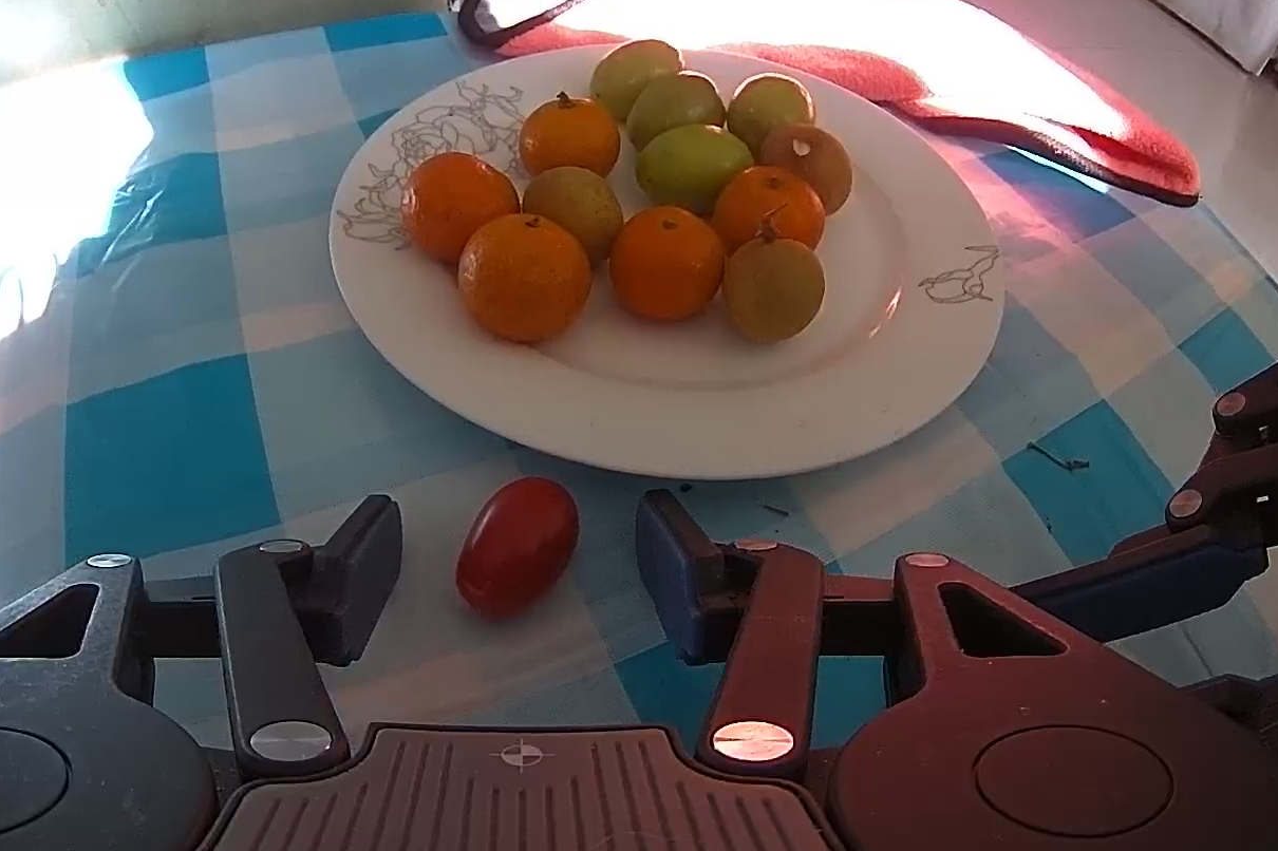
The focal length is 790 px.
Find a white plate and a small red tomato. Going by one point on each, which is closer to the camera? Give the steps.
White plate: at (683, 400), depth ≈ 18.1 cm
Small red tomato: at (520, 543), depth ≈ 15.1 cm
Depths: 15.1 < 18.1
Closer to the camera: small red tomato
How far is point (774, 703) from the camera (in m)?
0.07
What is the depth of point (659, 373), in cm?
19.2
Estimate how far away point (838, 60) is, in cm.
29.6
